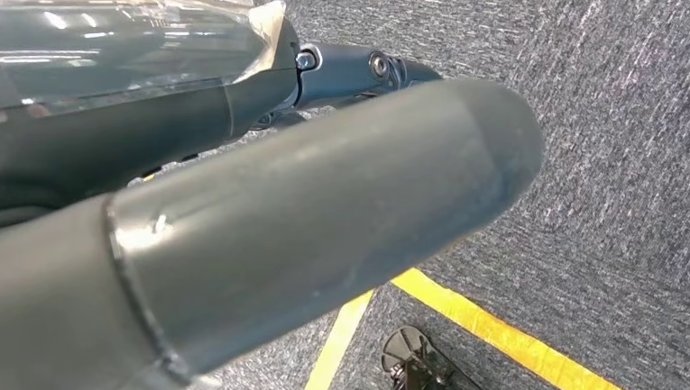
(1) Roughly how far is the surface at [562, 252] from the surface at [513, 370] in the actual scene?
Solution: The distance is about 18.1 cm.
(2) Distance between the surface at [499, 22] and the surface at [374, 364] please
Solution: The distance is about 58.4 cm.
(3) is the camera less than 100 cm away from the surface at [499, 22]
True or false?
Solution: true
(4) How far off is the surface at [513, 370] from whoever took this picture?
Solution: About 53.7 cm from the camera.
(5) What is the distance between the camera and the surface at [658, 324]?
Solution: Roughly 46.5 cm from the viewpoint.
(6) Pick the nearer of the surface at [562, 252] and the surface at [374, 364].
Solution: The surface at [562, 252] is nearer.
